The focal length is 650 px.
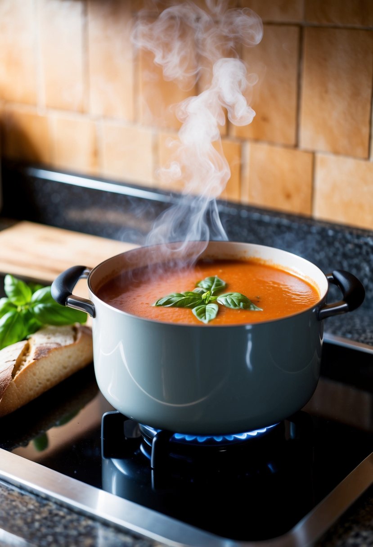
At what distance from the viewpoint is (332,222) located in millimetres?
1295

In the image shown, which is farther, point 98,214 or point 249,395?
point 98,214

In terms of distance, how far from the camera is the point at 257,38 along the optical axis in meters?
1.25

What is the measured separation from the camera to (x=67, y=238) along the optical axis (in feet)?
5.15

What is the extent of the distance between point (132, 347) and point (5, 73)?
117 centimetres

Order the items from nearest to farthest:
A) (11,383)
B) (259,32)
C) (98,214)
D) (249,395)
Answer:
(249,395) → (11,383) → (259,32) → (98,214)

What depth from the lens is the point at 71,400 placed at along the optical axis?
102 cm

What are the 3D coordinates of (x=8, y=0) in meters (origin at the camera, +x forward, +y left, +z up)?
(1.60, 0.44, 0.68)

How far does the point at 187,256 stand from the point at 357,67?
0.48 meters

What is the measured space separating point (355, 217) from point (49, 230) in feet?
2.51

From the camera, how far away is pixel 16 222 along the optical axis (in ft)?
5.53

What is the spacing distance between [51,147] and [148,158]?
1.00ft

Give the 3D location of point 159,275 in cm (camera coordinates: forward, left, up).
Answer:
(100, 4, 0)

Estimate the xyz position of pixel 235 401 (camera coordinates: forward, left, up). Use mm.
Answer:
(741, -56, -146)

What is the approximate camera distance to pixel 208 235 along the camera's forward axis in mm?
1276

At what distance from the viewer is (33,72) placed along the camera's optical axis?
1622 millimetres

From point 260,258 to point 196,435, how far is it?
32cm

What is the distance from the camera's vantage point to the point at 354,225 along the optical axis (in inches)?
50.0

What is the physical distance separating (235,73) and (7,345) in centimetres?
70

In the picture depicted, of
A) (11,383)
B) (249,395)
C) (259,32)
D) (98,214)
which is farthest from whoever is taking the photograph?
(98,214)

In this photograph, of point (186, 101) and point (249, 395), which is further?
point (186, 101)

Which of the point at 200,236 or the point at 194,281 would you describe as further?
the point at 200,236

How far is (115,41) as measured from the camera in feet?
4.78
